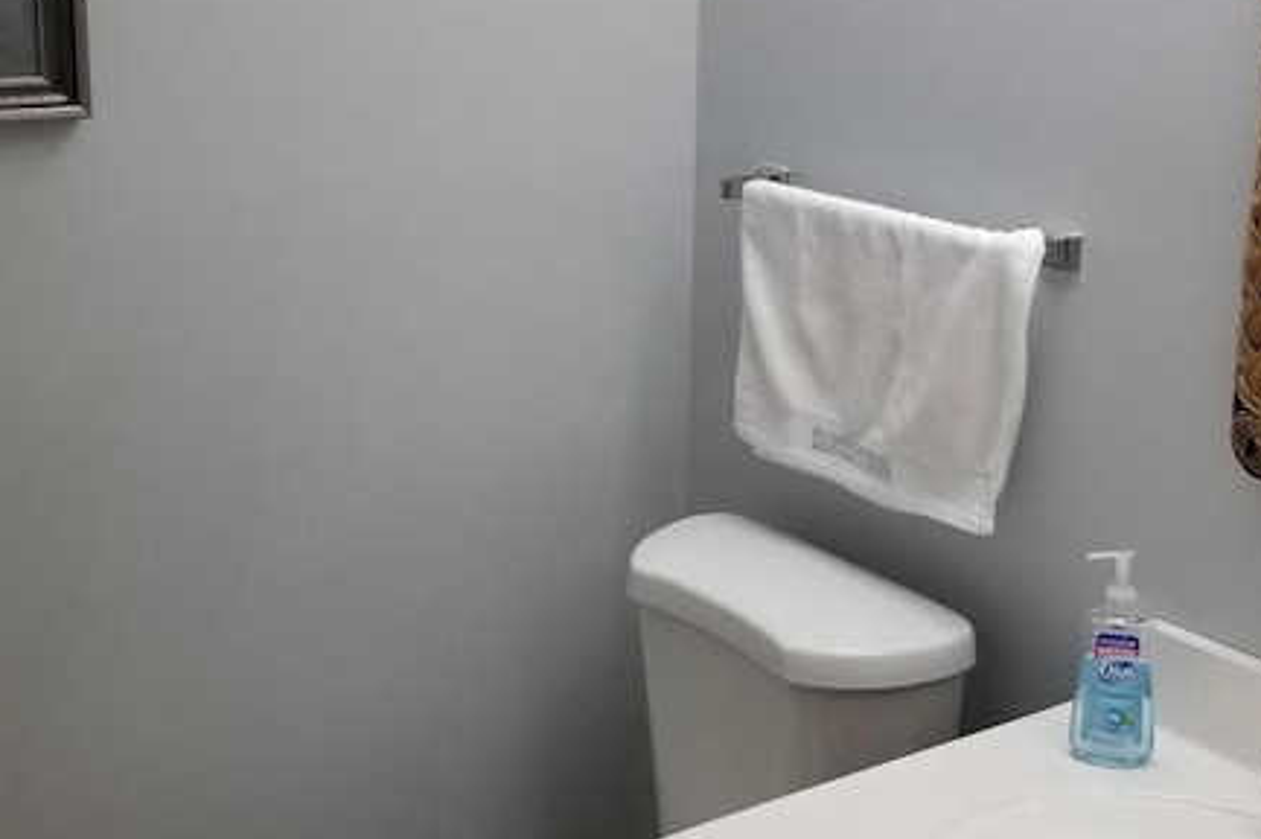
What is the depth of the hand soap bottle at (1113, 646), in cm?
184.5
